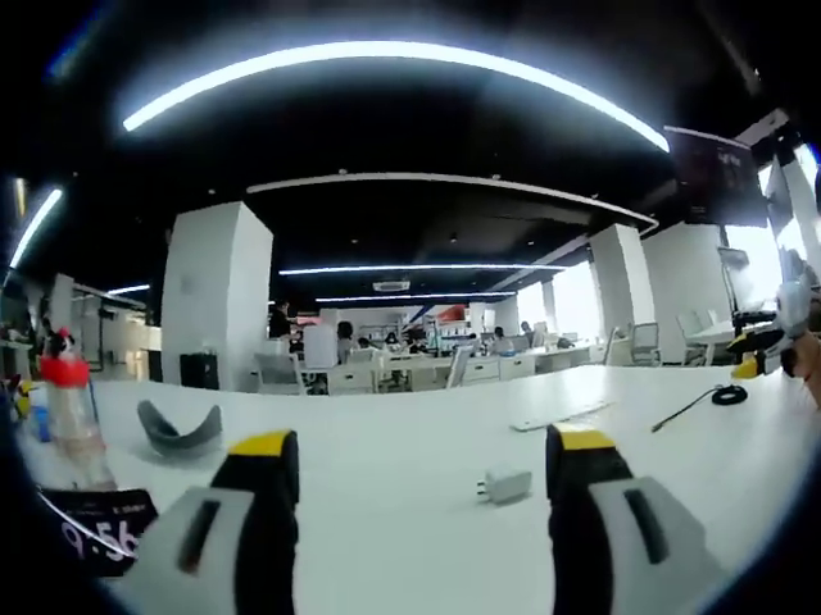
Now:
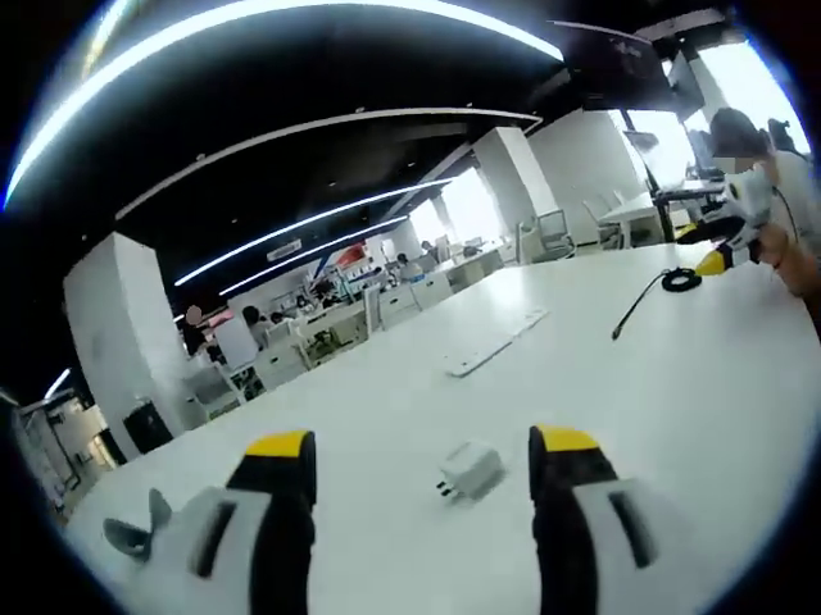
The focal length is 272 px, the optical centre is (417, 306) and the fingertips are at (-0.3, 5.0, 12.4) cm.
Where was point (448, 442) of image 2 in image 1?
[493, 463]
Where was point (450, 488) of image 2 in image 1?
[485, 491]
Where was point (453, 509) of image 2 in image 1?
[482, 508]
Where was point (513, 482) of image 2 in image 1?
[535, 502]
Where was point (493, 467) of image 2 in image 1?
[523, 487]
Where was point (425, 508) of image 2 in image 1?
[458, 501]
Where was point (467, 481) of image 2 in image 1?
[499, 490]
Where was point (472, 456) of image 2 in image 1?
[510, 470]
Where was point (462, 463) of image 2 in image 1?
[501, 471]
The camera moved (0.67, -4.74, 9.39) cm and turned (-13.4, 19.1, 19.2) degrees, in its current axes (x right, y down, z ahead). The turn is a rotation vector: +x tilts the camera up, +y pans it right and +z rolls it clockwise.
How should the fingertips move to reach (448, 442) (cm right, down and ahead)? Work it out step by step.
In image 1: (493, 463)
Lens distortion: too large to triangulate
Depth ≈ 30.1 cm
Right of the camera ≈ 3.8 cm
Down from the camera ≈ 16.6 cm
Offset = (right, down, depth) - fingertips = (3.8, 16.6, 30.1) - (-0.3, 5.0, 12.4) = (4.1, 11.6, 17.7) cm
If I closed now, would that point be between the fingertips? no
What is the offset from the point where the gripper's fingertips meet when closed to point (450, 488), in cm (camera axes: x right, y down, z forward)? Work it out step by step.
In image 1: (485, 491)
Lens distortion: significant, but it mostly cancels in the depth
Corrected for the turn = (485, 491) rotated by (13.4, -19.1, -19.2) degrees = (430, 391)
Shift in y = 391 - 488 = -97 px
Pixels from centre = 391 - 306 = 85 px
Depth = (focal length * move down - pixels from centre * move ahead) / shift = (272 * (-4.74) - 85 * 9.39) / (-97) = (-1289.28 - 798.15) / (-97) = -2087.43 / (-97) = 21.5 cm
Right of the camera ≈ 3.2 cm
Down from the camera ≈ 17.4 cm
Offset = (right, down, depth) - fingertips = (3.2, 17.4, 21.5) - (-0.3, 5.0, 12.4) = (3.5, 12.4, 9.1) cm
If I closed now, would that point be between the fingertips? no
